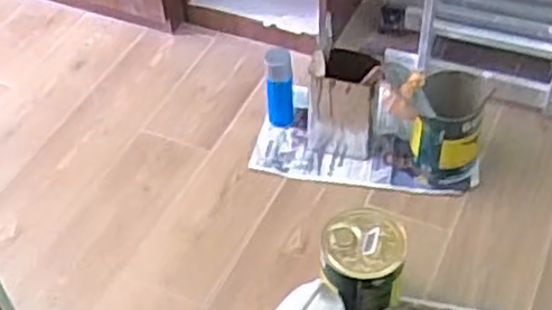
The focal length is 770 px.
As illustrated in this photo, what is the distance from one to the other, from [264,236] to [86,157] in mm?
546

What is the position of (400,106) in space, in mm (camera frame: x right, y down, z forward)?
(276, -106, 1729)

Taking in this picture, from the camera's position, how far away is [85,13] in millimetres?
2441

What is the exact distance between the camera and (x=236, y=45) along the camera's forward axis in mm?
2273

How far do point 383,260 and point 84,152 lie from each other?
91.3cm

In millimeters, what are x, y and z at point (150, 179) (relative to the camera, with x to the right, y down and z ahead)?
(-312, 62, 1925)

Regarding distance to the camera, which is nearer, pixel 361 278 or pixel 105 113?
pixel 361 278

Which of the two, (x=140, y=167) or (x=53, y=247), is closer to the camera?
(x=53, y=247)

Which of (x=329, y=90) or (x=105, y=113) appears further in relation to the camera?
(x=105, y=113)

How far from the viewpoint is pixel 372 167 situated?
1.90 meters

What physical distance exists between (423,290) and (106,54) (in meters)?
1.21

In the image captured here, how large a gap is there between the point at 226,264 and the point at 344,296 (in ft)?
1.37

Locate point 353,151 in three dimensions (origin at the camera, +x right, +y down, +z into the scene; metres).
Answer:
(0.192, -0.008, 1.926)

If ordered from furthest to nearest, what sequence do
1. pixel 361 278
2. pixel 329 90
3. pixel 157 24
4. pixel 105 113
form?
pixel 157 24 → pixel 105 113 → pixel 329 90 → pixel 361 278

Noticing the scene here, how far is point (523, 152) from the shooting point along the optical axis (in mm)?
1950

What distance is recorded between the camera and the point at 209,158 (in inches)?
79.16

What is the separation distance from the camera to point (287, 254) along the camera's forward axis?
69.28 inches

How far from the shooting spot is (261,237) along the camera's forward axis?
5.856 ft

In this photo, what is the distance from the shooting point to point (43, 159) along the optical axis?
197.1 cm

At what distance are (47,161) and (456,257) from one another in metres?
1.04

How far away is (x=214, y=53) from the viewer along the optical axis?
2284 millimetres

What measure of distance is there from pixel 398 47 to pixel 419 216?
0.59 metres

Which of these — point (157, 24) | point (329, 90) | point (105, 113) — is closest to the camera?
point (329, 90)
